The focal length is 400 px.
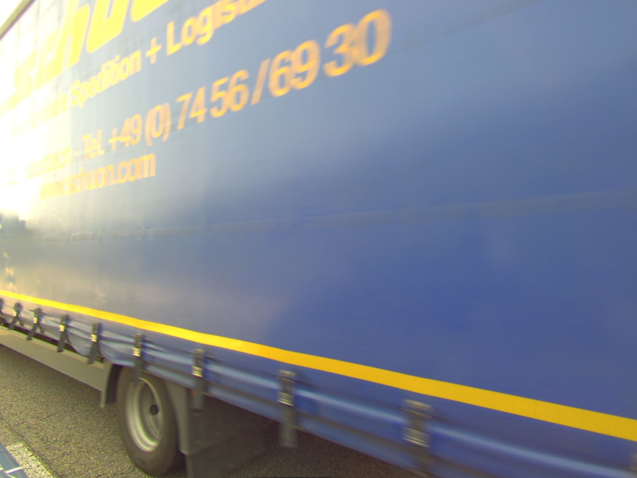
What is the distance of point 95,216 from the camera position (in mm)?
2730

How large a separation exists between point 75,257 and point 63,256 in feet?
0.65

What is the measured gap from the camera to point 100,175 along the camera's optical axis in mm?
2699

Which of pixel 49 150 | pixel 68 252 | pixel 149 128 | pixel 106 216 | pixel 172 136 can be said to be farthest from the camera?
pixel 49 150

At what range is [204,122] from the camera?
2.07 metres

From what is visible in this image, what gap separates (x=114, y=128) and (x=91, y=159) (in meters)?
0.37

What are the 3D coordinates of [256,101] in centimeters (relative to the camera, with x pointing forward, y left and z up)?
(157, 25, 53)

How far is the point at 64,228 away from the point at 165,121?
1.57m

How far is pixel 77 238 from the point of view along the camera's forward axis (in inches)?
113

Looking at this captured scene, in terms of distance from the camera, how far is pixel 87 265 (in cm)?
276

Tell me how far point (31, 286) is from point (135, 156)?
196cm

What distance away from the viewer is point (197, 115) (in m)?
1.87

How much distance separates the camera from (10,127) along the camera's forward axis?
388cm

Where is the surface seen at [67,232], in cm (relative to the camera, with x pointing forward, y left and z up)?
(293, 193, 5)

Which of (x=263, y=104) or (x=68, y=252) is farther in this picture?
(x=68, y=252)

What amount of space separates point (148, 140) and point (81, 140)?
3.06ft

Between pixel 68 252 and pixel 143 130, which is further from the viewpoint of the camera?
pixel 68 252

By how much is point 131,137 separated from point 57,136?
3.90 feet

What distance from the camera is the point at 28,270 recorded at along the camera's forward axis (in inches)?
137

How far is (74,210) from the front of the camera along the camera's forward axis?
2.93m

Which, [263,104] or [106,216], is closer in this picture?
[263,104]

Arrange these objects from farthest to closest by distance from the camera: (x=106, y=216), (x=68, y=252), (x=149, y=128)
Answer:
(x=68, y=252)
(x=106, y=216)
(x=149, y=128)

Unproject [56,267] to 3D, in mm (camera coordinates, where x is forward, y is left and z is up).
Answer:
(3079, 2122, -222)
